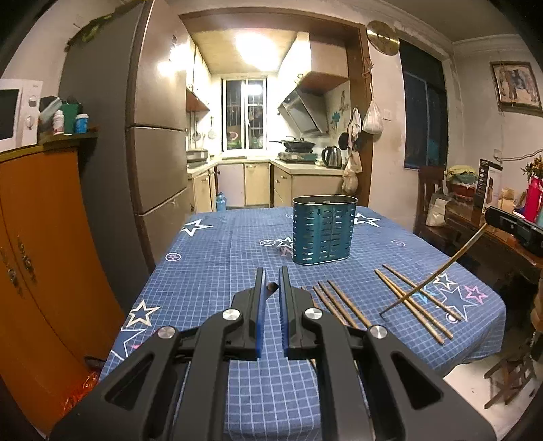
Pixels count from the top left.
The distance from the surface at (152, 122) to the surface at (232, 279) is 75.7 cm.
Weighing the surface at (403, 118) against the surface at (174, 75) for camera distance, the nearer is the surface at (174, 75).
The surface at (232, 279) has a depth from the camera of 41.3 cm.
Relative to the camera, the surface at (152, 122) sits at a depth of 70.4 cm.
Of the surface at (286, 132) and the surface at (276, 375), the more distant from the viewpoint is the surface at (286, 132).
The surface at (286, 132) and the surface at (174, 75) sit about 273.2 cm from each other.
